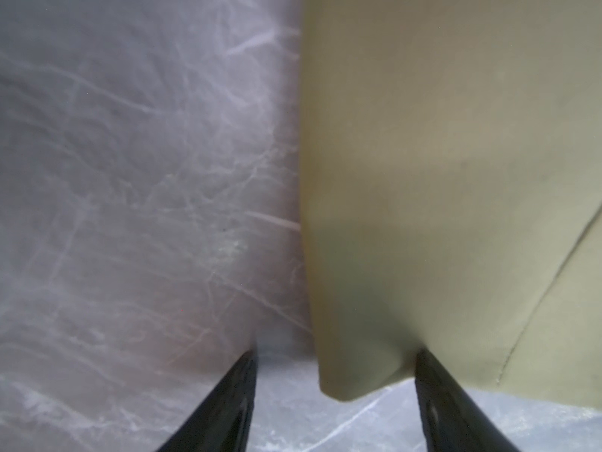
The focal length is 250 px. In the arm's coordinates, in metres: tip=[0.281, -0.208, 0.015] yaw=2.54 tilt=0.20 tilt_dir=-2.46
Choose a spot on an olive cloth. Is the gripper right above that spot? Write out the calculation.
Olive cloth: at (505, 127)
Going straight down, the gripper lands at: (334, 361)
Gap right in the picture ≈ 0.045 m
Gap up in the picture ≈ 0.078 m
Picture right, in the arm's axes = (cos(yaw), sin(yaw)) = (cos(2.54), sin(2.54)) = (-0.824, 0.566)
Picture up, in the arm's axes = (-sin(yaw), cos(yaw)) = (-0.566, -0.824)
Move = gap right × picture right + gap up × picture up = 0.045 × (-0.824, 0.566) + 0.078 × (-0.566, -0.824) = (-0.081, -0.039) m
Goal = tip + move = (0.281, -0.208) + (-0.081, -0.039) = (0.200, -0.247) m
Distance to move = √((-0.081)² + (-0.039)²) = 0.090 m
Lined up (within 0.02 m)? 0.090 ≥ 0.02, so no
